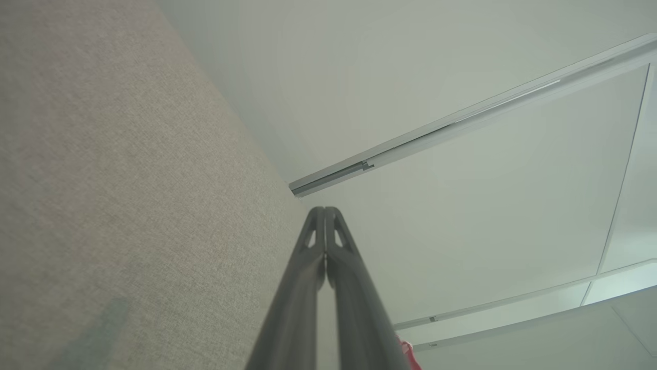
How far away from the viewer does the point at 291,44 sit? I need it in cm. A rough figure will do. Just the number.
54
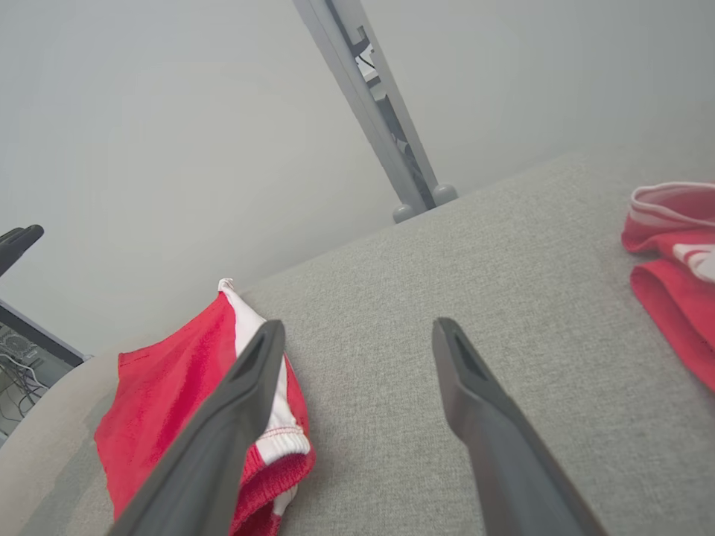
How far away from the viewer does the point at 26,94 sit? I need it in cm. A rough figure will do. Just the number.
54
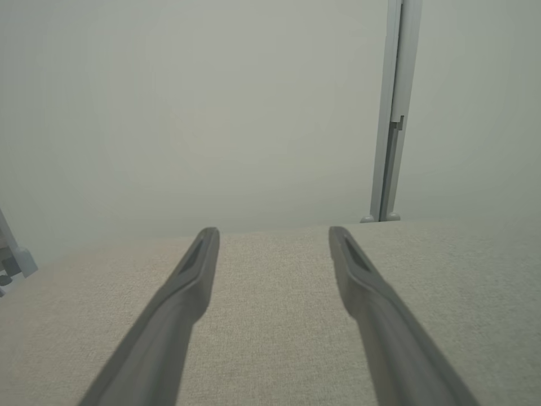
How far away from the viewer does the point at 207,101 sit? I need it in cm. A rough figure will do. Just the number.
61
